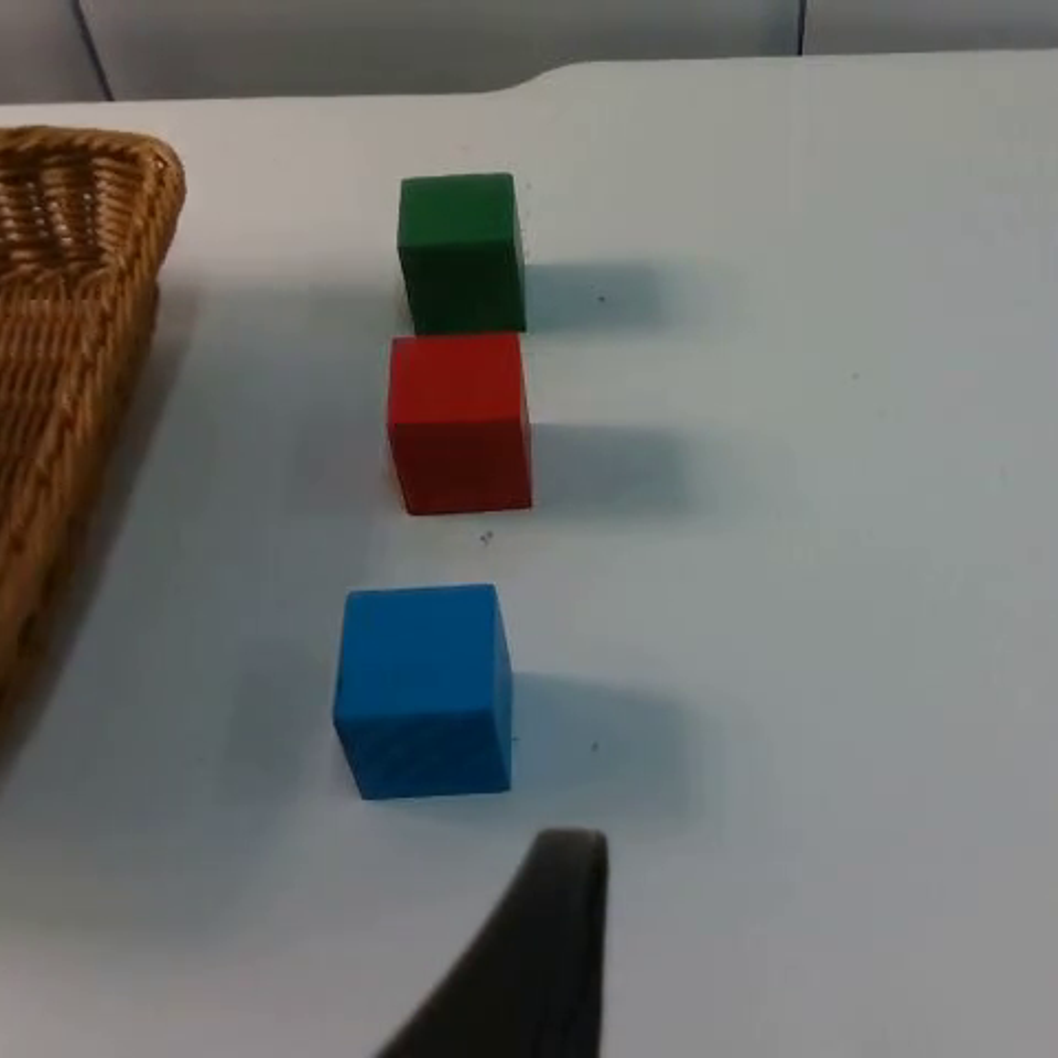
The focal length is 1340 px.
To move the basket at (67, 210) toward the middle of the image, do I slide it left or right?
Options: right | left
right
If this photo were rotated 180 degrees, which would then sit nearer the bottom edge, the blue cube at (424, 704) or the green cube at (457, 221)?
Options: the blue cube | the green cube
the green cube
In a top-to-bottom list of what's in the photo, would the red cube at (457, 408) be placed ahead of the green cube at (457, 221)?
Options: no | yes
no
